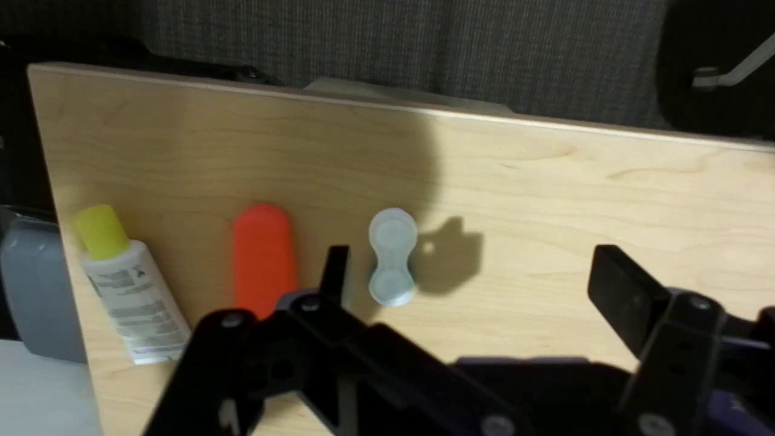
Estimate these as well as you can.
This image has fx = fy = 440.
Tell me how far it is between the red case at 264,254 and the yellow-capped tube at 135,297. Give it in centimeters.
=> 8.9 centimeters.
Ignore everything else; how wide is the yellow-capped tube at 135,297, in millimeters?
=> 40 millimeters.
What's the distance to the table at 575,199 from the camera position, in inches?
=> 11.0 inches.
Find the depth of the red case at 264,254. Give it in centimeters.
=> 27.6 centimeters.
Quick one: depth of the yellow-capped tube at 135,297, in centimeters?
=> 28.3 centimeters.
